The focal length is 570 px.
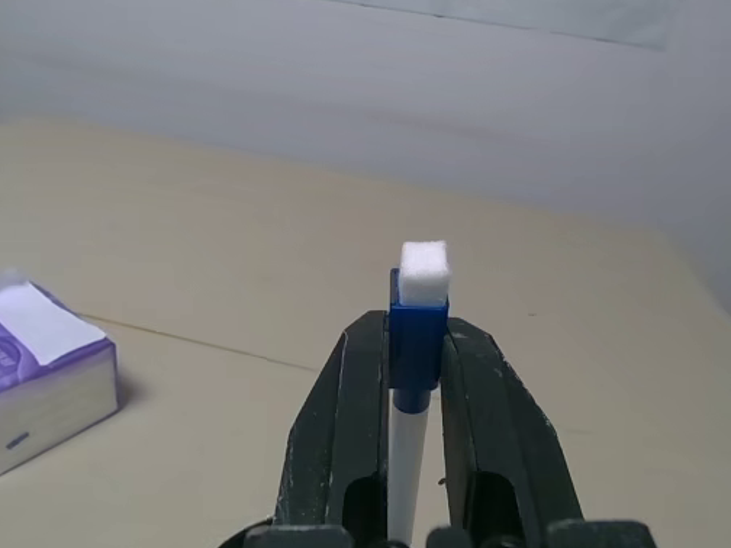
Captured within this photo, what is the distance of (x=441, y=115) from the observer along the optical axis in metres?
1.235

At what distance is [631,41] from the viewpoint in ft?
3.666

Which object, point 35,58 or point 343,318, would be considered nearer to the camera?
point 343,318

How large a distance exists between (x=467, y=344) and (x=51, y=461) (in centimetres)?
34.7

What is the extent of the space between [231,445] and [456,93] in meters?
1.000

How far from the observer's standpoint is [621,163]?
1216 millimetres

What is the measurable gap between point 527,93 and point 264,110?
0.574 meters

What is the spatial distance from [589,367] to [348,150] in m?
0.873

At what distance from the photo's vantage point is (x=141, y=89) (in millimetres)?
1332

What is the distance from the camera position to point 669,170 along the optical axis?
3.962ft

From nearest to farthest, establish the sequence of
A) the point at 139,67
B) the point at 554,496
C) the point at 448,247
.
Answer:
the point at 554,496, the point at 448,247, the point at 139,67

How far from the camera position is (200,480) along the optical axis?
0.362 m

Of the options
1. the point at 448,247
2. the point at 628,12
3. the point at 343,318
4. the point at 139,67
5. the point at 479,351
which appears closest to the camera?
the point at 479,351

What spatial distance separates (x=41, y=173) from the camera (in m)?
0.825

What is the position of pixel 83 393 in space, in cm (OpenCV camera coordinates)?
(-18.8, 8.0, 37.3)

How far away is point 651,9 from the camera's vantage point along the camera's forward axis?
1.091 m

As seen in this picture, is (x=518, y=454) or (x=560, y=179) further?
(x=560, y=179)

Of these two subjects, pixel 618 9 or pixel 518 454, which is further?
pixel 618 9

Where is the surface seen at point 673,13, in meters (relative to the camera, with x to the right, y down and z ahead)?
(0.582, -0.492, 1.089)

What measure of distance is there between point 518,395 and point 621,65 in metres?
1.225

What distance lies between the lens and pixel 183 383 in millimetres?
447

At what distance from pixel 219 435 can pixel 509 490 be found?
356 millimetres

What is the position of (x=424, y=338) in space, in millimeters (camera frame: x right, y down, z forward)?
(13, 14, 124)
